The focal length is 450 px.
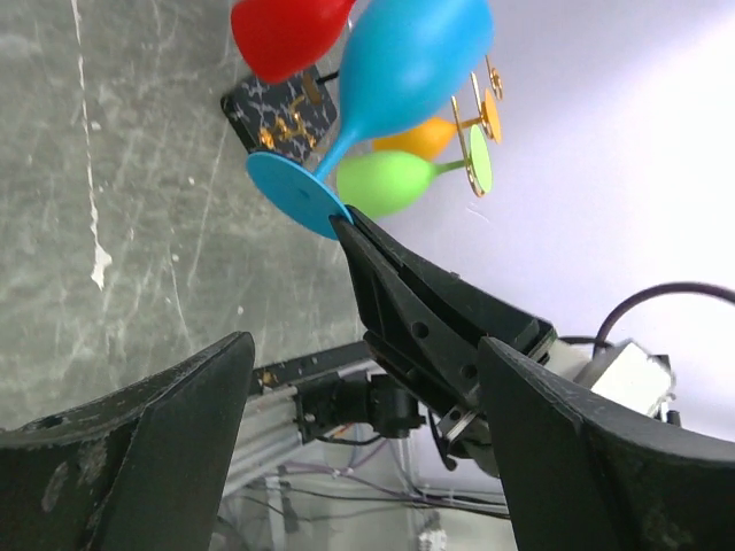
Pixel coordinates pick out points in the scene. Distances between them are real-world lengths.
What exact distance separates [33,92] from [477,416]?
16.60 inches

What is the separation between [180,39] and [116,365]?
0.377 metres

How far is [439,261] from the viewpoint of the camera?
0.914 metres

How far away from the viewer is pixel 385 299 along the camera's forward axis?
25.6 centimetres

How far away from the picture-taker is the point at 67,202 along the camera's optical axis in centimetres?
37.7

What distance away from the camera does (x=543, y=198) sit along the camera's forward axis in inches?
32.49

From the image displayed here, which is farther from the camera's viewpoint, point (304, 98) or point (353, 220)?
point (304, 98)

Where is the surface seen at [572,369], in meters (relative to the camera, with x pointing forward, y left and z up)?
(0.218, -0.101, -0.044)

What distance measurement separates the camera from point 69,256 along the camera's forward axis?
373 millimetres

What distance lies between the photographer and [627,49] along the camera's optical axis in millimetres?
763

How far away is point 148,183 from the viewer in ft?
1.488

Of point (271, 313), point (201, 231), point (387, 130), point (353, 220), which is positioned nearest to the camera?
point (353, 220)

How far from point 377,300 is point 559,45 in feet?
2.600

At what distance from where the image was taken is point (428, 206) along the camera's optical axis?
924 mm

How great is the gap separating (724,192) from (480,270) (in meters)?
0.402

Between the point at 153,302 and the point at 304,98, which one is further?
the point at 304,98

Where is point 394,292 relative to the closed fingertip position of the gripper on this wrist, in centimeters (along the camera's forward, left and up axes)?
(8.8, -1.4, 1.2)

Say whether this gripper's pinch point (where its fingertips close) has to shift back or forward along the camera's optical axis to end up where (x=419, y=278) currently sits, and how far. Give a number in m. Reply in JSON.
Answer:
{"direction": "forward", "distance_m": 0.092}

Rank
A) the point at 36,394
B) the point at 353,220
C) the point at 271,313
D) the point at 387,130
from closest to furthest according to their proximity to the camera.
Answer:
the point at 353,220
the point at 387,130
the point at 36,394
the point at 271,313

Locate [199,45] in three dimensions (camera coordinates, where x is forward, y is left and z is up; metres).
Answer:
(0.546, 0.205, 0.286)

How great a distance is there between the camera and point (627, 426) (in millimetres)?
71

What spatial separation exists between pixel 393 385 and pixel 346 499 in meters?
0.393

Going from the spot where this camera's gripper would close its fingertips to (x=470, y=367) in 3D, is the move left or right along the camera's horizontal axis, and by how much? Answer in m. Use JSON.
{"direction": "right", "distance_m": 0.049}

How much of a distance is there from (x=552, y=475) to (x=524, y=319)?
0.148 meters

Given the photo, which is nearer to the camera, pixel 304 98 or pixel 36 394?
pixel 36 394

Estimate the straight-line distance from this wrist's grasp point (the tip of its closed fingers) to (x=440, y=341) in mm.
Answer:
84

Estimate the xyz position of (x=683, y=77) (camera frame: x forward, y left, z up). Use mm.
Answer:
(721, -516, 327)
